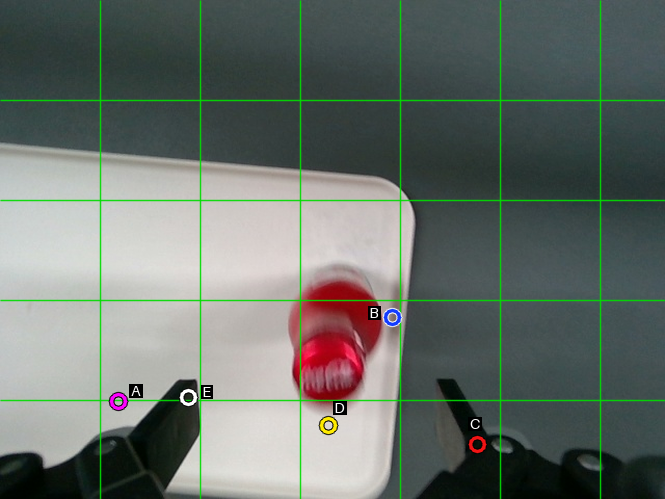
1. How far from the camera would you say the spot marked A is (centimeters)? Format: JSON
{"answer_cm": 33.1}
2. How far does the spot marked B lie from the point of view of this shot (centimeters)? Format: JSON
{"answer_cm": 33.0}
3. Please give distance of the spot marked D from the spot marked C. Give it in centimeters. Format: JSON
{"answer_cm": 26.0}
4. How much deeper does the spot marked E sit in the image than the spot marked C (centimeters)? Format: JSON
{"answer_cm": 3.5}
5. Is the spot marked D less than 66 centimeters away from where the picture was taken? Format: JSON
{"answer": true}
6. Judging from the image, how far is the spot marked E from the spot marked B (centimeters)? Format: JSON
{"answer_cm": 21.9}
